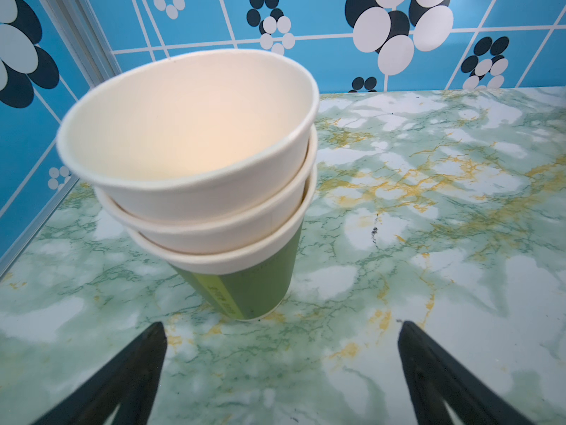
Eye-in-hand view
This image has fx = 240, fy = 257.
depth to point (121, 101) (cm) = 9.7
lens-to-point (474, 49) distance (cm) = 36.5
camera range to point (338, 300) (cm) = 18.5
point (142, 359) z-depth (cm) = 8.3
